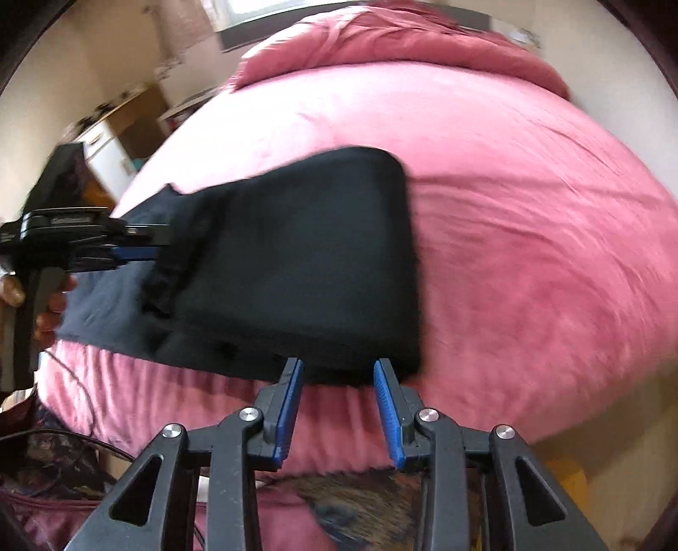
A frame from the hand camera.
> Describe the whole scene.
A bedroom is seen through a wide-angle camera, with a gripper's dark jaws and blue tips at the bottom. A bed with a pink cover fills most of the view, and folded black fabric lies on it. At the left, a hand holds another black device, with furniture and a window further back.
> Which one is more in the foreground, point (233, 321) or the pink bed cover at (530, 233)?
Point (233, 321)
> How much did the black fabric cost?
Can't tell from the photo.
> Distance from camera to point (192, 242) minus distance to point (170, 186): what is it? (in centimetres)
-12.0 centimeters
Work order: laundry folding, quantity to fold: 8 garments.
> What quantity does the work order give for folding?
The work order gives 8 garments to fold.
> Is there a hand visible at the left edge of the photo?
Yes, part of one.
